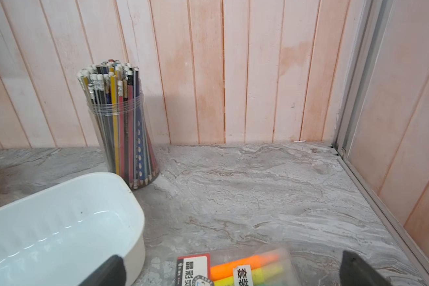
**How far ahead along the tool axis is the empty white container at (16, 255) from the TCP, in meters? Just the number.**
0.129

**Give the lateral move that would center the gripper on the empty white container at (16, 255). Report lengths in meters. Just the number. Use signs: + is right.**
-0.269

